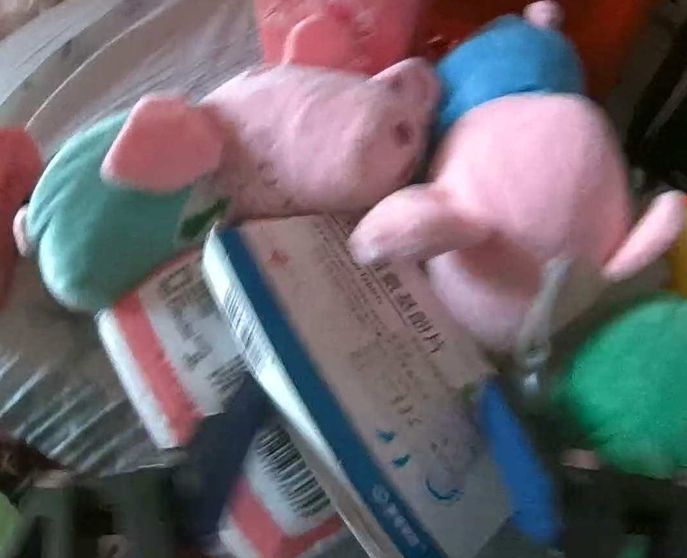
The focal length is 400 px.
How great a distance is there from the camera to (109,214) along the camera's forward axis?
127mm

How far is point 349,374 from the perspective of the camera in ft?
0.345

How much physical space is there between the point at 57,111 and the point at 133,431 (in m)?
0.270

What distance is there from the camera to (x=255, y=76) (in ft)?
0.490

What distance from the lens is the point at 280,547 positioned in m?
0.101

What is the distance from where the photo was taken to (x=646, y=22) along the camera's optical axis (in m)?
0.162

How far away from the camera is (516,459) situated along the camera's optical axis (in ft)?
0.258

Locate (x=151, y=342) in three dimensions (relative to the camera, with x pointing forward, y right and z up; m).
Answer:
(0.128, -0.068, -0.022)

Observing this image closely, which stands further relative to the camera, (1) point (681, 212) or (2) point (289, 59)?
(2) point (289, 59)

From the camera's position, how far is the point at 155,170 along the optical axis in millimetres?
127

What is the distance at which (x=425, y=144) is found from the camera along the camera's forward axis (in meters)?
0.130

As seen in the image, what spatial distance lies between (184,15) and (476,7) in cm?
29.2

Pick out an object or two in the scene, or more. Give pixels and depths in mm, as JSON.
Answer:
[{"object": "white-and-blue cardboard medicine box", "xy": [355, 370], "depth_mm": 106}, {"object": "overlapping pink plush pig", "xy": [506, 214], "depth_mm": 103}]

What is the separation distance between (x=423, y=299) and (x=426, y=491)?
64 millimetres

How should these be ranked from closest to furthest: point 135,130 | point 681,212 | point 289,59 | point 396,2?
1. point 681,212
2. point 135,130
3. point 396,2
4. point 289,59

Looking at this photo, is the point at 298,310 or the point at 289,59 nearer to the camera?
the point at 298,310

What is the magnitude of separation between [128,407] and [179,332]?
0.071 meters

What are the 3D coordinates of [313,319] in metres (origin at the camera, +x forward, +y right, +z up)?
(0.112, -0.009, -0.011)
